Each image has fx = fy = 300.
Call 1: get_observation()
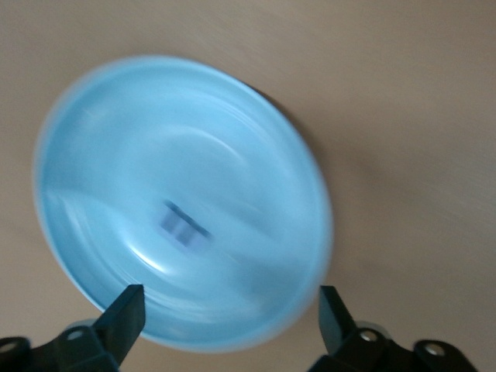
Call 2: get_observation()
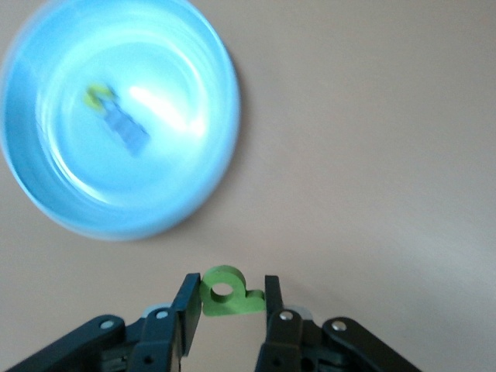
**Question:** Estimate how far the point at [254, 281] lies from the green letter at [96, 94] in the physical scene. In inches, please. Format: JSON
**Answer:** {"estimate_in": 8.0}

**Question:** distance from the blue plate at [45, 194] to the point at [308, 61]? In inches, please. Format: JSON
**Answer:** {"estimate_in": 9.4}

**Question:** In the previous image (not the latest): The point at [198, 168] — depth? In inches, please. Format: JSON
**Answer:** {"estimate_in": 7.8}

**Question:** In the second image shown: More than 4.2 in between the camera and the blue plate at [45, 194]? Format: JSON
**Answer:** {"estimate": true}

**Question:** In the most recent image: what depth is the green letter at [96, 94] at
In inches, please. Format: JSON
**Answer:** {"estimate_in": 9.9}

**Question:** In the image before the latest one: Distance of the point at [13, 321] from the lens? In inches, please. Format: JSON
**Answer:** {"estimate_in": 11.5}

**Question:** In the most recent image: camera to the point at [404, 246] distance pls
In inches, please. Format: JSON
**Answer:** {"estimate_in": 9.0}

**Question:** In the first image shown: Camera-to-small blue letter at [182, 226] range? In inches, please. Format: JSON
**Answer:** {"estimate_in": 8.4}

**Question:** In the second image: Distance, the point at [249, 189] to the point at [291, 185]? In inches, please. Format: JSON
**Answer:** {"estimate_in": 1.3}

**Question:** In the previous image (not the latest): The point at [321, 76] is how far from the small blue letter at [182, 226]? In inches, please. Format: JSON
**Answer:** {"estimate_in": 5.3}

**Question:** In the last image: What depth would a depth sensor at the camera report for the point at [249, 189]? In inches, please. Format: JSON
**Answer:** {"estimate_in": 9.5}

